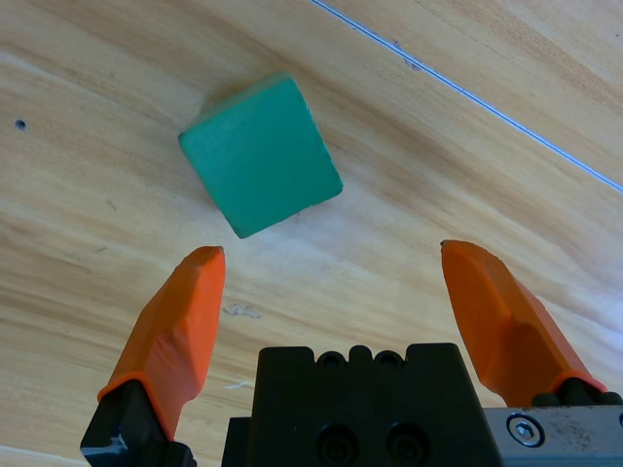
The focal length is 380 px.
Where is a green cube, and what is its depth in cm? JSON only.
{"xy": [260, 156], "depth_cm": 12.0}
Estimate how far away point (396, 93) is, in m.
0.15
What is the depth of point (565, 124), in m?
0.17
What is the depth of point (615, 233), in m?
0.20
